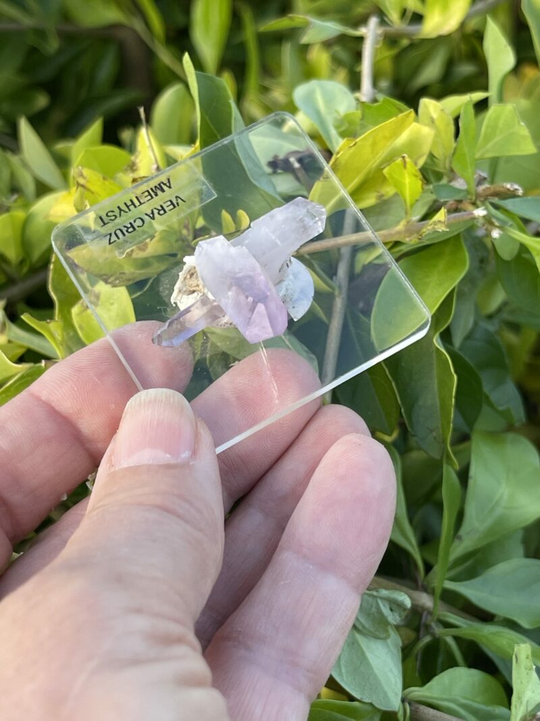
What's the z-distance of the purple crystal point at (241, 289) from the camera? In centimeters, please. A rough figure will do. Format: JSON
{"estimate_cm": 21}
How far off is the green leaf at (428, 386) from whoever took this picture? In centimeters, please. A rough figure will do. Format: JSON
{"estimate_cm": 22}
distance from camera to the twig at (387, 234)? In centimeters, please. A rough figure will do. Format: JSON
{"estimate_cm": 22}
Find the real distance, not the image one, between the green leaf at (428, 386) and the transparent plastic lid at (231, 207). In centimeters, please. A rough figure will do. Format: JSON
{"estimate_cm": 6}
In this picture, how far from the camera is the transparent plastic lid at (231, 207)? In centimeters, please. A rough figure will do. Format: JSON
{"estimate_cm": 23}
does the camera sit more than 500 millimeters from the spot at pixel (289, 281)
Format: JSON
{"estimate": false}
